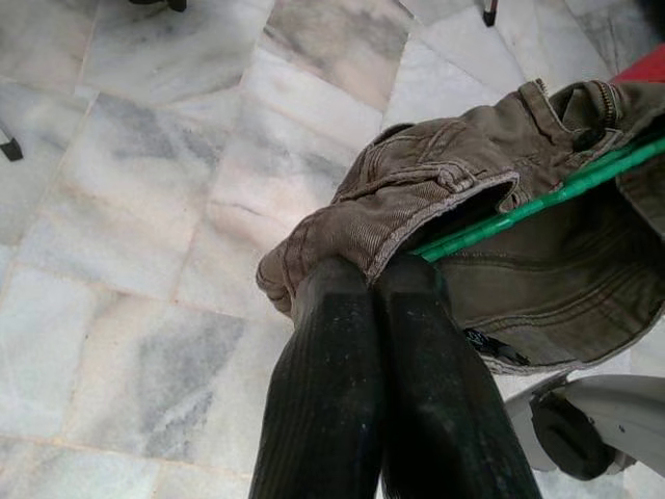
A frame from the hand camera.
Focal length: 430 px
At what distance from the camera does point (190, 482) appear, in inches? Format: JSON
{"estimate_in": 26.0}
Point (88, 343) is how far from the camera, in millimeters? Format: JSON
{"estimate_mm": 680}
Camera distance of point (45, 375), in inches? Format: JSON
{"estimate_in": 25.8}
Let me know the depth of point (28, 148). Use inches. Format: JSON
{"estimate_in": 29.4}
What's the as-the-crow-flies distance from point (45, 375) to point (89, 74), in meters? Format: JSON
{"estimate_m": 0.567}
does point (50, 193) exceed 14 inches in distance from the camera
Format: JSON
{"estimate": true}
